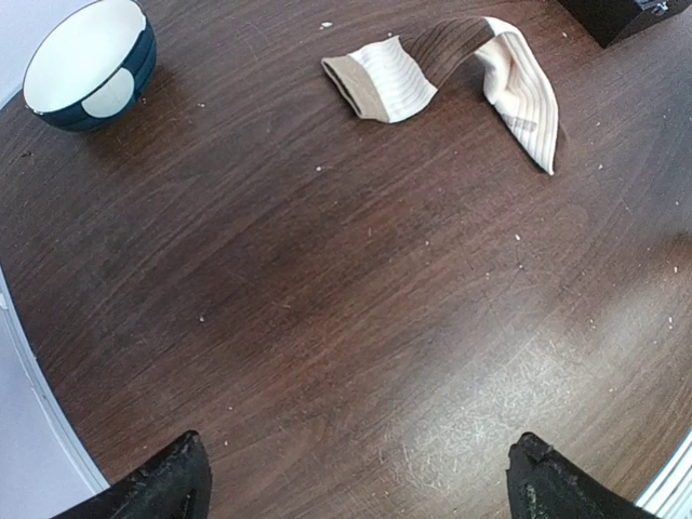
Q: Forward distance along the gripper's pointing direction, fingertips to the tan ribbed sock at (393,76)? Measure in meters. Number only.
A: 0.227
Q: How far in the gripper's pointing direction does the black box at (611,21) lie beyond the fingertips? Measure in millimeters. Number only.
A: 284
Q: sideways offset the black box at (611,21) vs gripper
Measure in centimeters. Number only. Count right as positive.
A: 26.9
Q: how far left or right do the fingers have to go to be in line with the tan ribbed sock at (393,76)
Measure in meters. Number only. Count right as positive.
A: 0.025
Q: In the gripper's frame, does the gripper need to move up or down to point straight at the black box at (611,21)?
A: up
